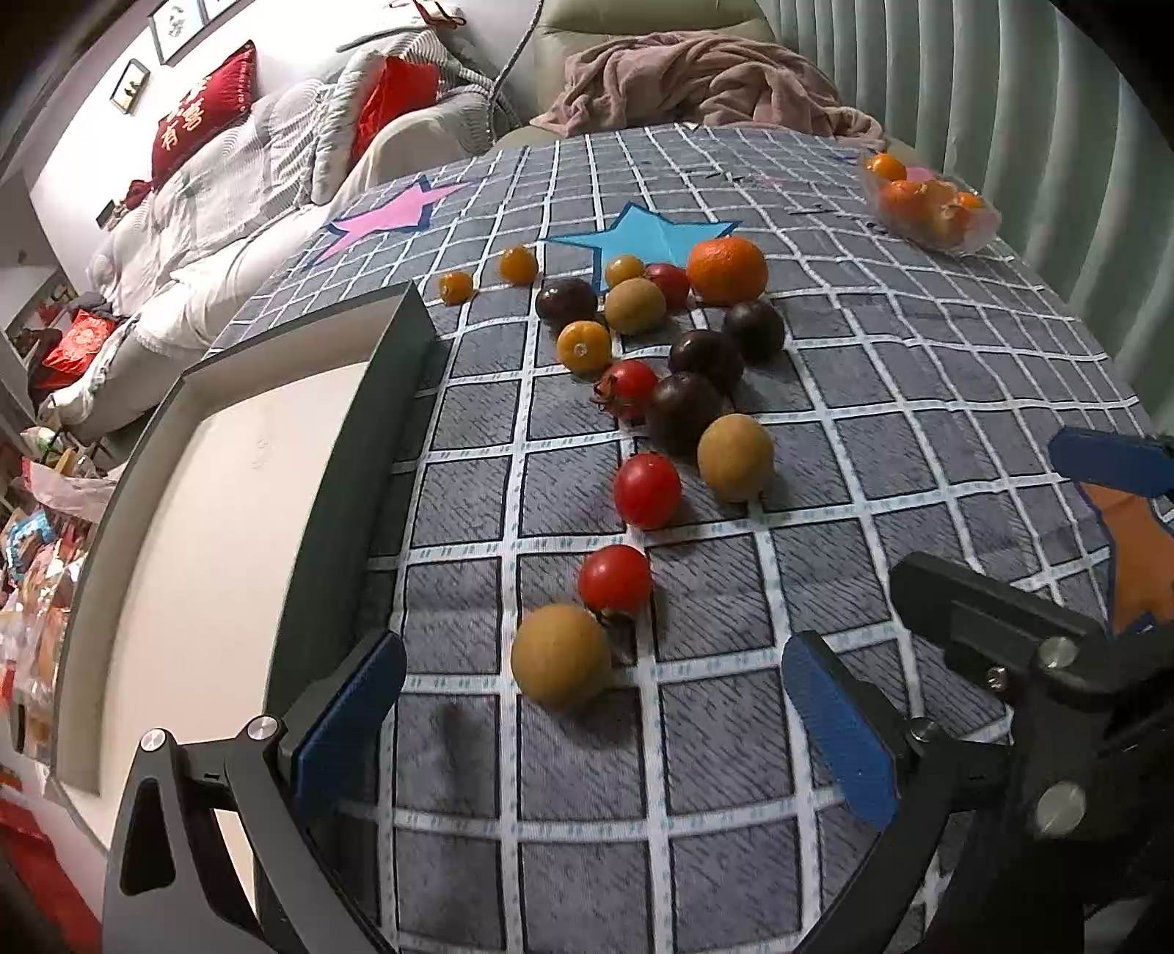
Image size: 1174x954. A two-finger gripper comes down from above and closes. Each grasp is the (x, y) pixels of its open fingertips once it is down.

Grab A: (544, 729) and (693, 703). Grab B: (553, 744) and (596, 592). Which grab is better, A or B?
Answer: B

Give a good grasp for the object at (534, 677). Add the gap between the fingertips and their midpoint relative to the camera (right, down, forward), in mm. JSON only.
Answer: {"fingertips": [[498, 722], [632, 605]], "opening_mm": 49, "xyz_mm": [-7, 44, 116]}

